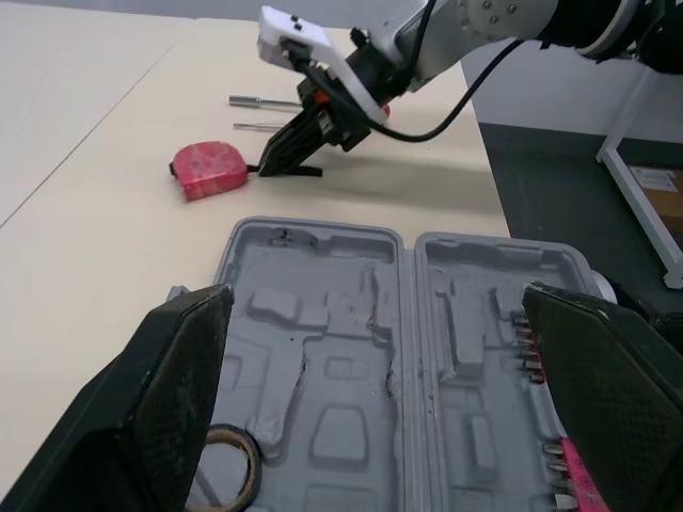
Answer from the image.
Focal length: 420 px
Prompt: Give the pixel coordinates of the open grey tool case.
Response: <406, 321>

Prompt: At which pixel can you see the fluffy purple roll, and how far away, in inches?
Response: I can't tell, because I don't see any fluffy purple roll.

Prompt: If I'm looking through this camera, how far away is the tape roll? Answer in inches. A rough figure will do.
Response: I'd estimate 8 inches.

Prompt: Would the red tape measure go between two walls 5 inches apart?
Response: Yes

